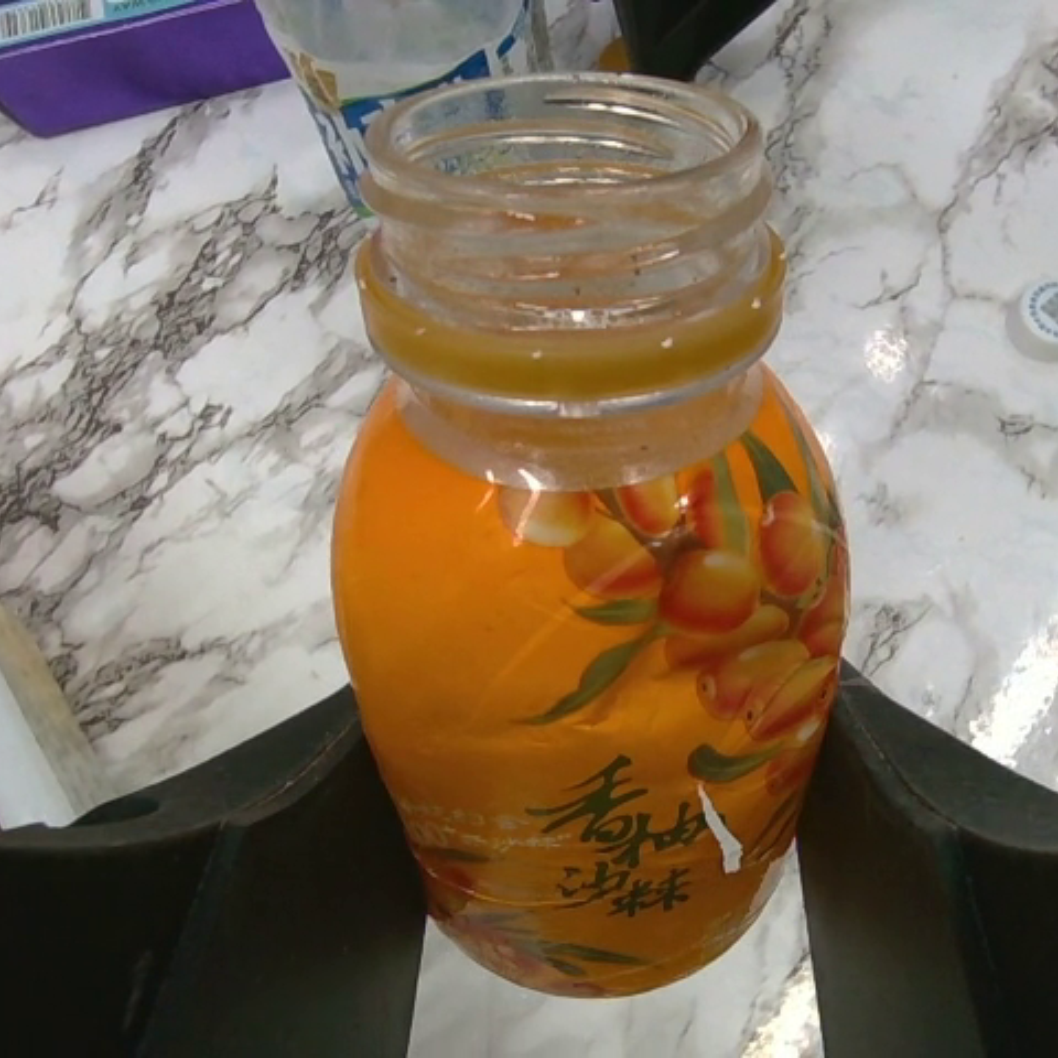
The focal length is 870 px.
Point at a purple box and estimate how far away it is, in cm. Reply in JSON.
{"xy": [62, 65], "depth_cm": 33.6}
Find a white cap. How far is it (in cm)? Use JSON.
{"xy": [1052, 320], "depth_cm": 32.1}
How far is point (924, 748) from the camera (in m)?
0.091
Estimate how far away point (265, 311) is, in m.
0.338
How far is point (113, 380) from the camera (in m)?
0.330
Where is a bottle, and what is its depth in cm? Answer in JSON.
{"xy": [591, 556], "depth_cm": 7.6}
